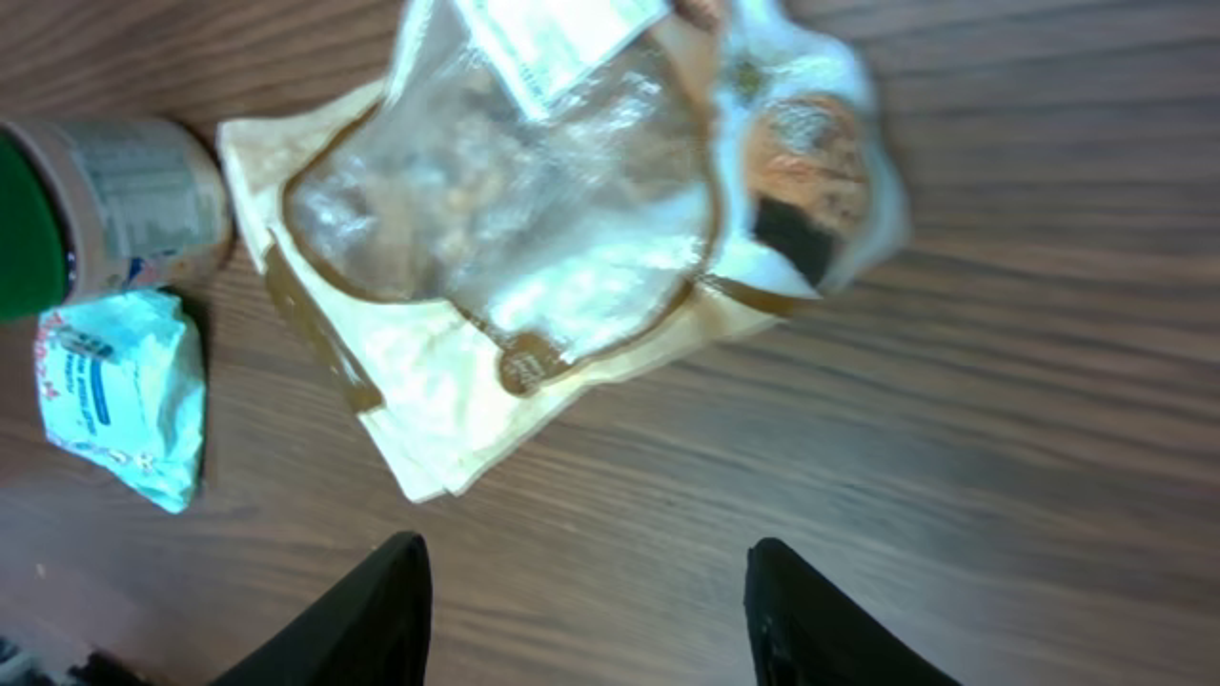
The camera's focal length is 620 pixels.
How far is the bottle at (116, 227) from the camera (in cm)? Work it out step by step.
Physical size ≈ 6.1 cm
Opposite edges: (116, 121), (116, 292)
Size in the image = 292 − 121 = 171 px
Distance = focal length × physical size / size in the image = 620 × 6.1 / 171 = 22.1 cm
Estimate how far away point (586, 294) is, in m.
0.17
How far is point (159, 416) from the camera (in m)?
0.29
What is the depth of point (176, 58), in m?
0.24
